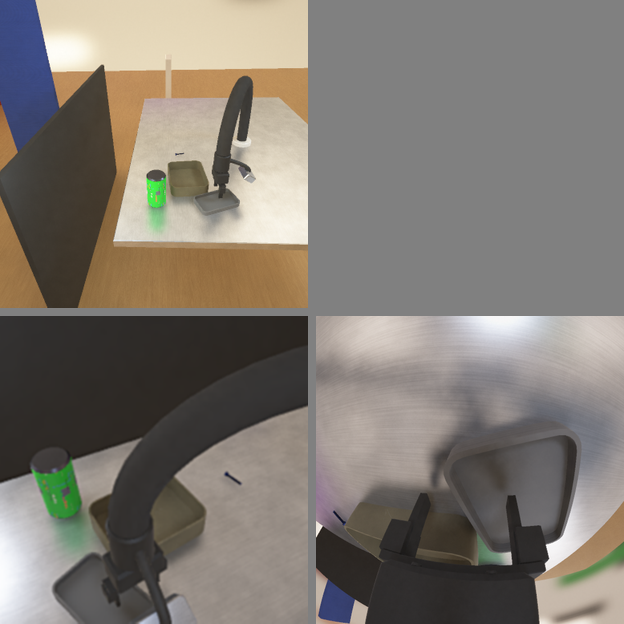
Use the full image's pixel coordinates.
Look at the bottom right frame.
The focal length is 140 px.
The bolt at <339, 518> appears at a camera distance of 20.1 centimeters.
The estimated depth of the tray at <519, 474> from the camera is 9.9 centimeters.
The actual distance between the tray at <519, 474> and the bolt at <339, 518> is close to 34.8 centimeters.
From the viewpoint of this photo, the point at <603, 452> is 8.1 centimeters away.
